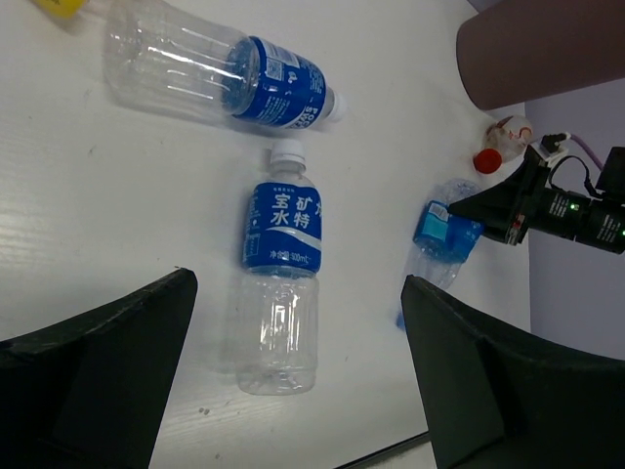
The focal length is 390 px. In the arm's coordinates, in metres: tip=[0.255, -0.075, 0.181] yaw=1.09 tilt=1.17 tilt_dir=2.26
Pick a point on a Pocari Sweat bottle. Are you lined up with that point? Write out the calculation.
Pocari Sweat bottle: pixel (276, 361)
Where the gripper would land, going straight down: (141, 282)
Offset right in the image: about 0.118 m
Offset up in the image: about -0.068 m
Image right, in the arm's axes = (cos(yaw), sin(yaw)) = (cos(1.09), sin(1.09)) = (0.462, 0.887)
Image up, in the arm's axes = (-sin(yaw), cos(yaw)) = (-0.887, 0.462)
Move = offset right * image right + offset up * image up = 0.118 * (0.462, 0.887) + (-0.068) * (-0.887, 0.462) = (0.115, 0.073) m
Goal = tip + move = (0.255, -0.075) + (0.115, 0.073) = (0.370, -0.002) m
Length of the move = sqrt(0.115^2 + 0.073^2) = 0.136 m
Lined up (within 0.02 m)? 0.136 >= 0.02, so no
